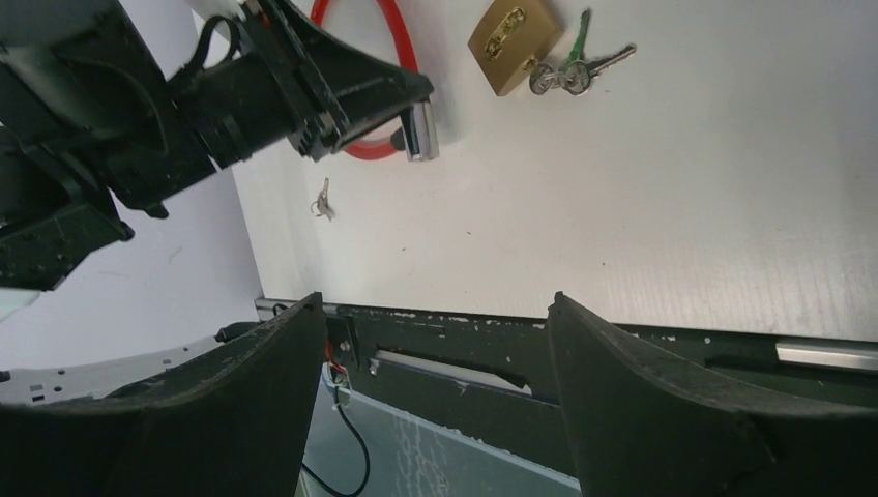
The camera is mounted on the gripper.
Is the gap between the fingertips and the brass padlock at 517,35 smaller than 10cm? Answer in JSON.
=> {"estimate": false}
